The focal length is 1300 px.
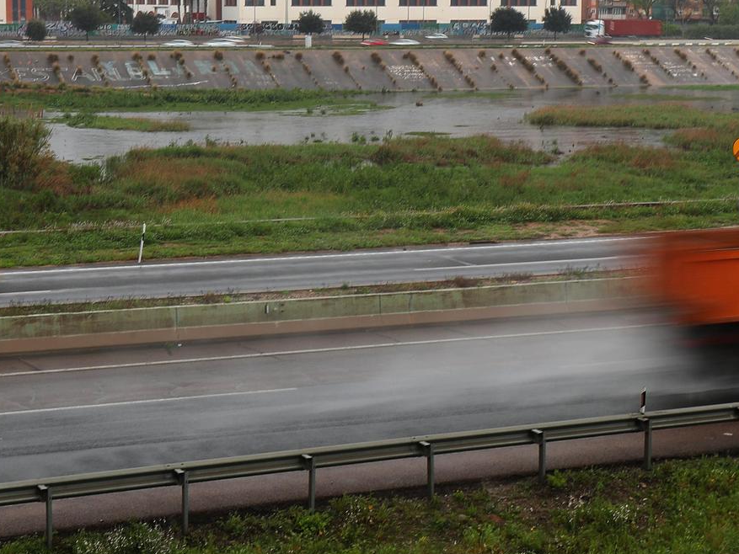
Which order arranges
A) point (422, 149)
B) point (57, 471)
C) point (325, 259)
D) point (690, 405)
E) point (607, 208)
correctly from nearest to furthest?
1. point (57, 471)
2. point (690, 405)
3. point (325, 259)
4. point (607, 208)
5. point (422, 149)

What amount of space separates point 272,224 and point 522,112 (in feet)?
147

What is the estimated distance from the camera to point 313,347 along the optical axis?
22.6 meters

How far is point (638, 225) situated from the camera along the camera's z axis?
36.2 m

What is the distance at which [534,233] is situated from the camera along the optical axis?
3542cm

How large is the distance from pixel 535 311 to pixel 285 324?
5014 millimetres

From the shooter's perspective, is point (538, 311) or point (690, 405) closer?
point (690, 405)

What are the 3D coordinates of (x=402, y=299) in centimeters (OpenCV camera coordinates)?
(61, 42, 2454)

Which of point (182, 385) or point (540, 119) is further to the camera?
point (540, 119)

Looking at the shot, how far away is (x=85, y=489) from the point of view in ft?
45.2

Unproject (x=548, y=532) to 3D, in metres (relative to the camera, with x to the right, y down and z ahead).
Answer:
(1.93, 2.75, 14.24)

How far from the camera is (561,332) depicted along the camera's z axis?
23805mm

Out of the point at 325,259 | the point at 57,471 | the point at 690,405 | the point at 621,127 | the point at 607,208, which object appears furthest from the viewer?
the point at 621,127

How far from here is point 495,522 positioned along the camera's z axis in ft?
47.5

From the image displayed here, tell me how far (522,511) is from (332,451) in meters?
2.24

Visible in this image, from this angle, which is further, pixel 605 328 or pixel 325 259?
pixel 325 259

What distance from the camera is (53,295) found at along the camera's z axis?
26.3 m

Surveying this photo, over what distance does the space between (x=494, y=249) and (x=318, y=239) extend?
181 inches

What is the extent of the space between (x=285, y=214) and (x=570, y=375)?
754 inches

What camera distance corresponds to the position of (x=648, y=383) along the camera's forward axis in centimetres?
2017

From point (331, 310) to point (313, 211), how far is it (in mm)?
15559

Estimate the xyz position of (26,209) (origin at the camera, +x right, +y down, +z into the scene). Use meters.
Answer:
(-10.09, -1.99, 37.70)

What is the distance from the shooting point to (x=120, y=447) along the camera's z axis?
16652 millimetres
